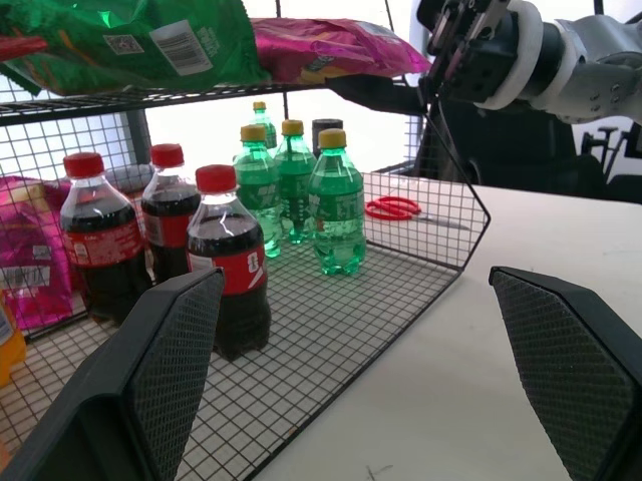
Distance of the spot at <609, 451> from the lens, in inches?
2.5 in from the camera.
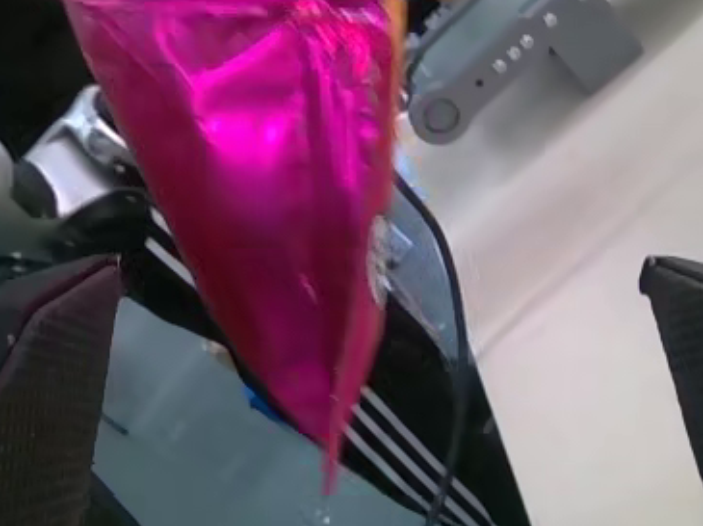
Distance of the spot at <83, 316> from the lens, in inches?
3.5 in from the camera.
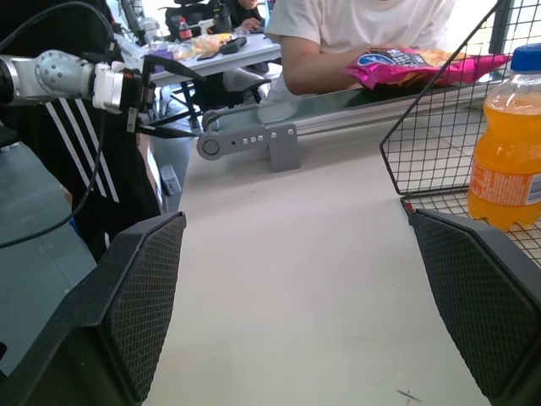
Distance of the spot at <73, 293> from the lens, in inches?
2.4 in from the camera.
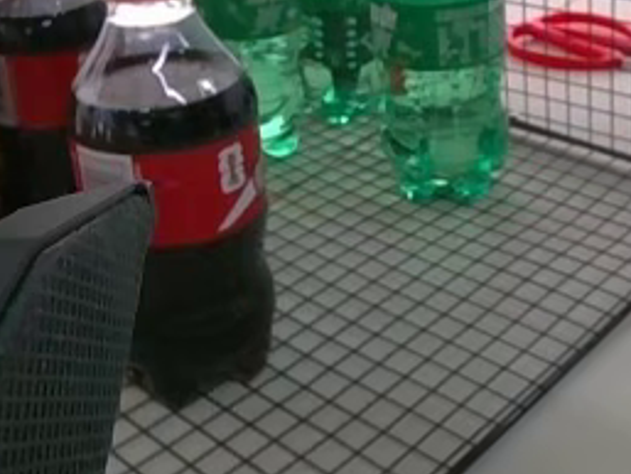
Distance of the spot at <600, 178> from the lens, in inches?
18.4 in from the camera.
